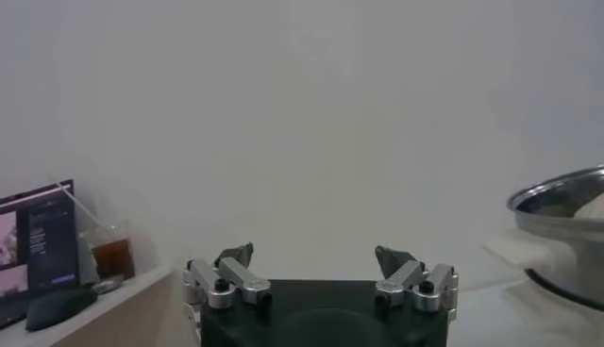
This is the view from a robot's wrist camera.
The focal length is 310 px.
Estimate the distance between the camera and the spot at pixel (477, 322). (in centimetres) 50.3
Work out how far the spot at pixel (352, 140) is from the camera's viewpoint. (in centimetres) 65.4
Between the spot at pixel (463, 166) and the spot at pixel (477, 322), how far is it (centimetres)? 28.9
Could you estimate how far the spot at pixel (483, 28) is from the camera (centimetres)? 61.9
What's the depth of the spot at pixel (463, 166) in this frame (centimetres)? 62.3
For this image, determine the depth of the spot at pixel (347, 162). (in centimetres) 65.7
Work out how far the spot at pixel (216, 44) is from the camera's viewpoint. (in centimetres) 70.1
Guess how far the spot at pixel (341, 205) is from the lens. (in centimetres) 66.0
